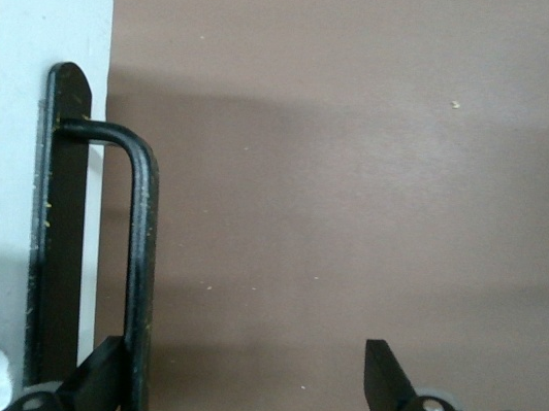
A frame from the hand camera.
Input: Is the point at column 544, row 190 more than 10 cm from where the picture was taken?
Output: Yes.
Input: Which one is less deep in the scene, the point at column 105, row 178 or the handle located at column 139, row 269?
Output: handle located at column 139, row 269
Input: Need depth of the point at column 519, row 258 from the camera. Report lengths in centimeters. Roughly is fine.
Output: 29
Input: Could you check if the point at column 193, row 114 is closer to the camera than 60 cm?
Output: Yes.
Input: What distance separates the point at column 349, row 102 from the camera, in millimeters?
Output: 300
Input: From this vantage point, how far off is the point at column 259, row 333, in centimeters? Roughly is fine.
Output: 29
